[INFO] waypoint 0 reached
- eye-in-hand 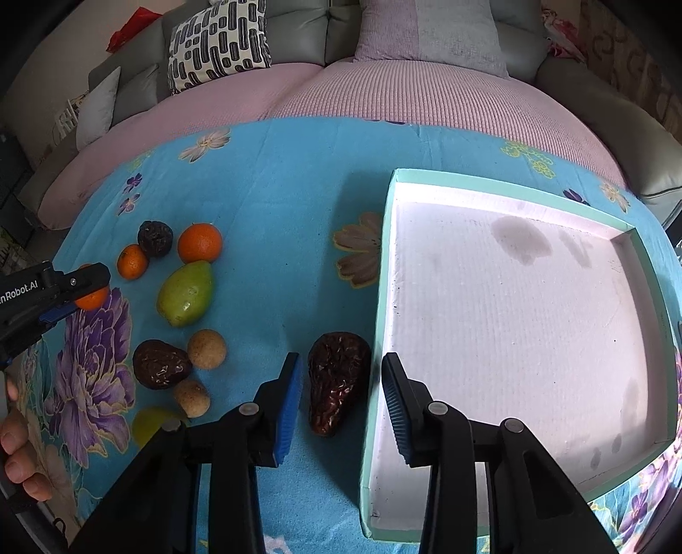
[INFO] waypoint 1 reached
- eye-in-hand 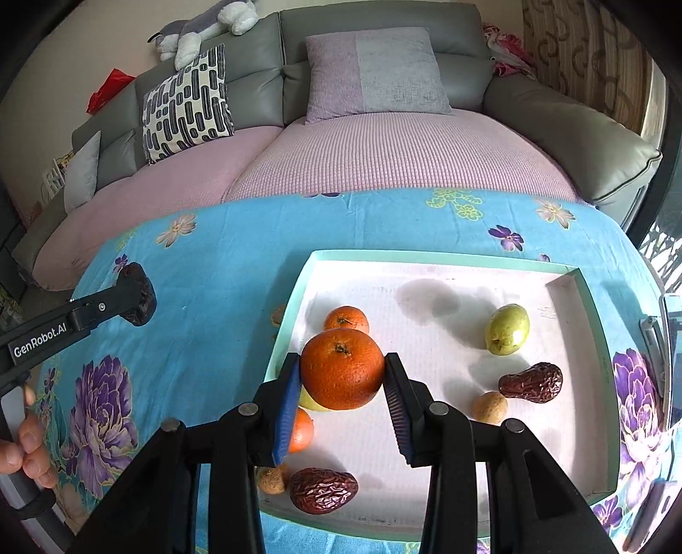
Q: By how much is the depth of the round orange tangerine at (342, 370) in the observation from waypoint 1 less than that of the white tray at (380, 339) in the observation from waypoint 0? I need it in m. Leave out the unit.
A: 0.027
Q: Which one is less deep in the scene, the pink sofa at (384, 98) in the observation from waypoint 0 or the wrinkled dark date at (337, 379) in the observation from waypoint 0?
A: wrinkled dark date
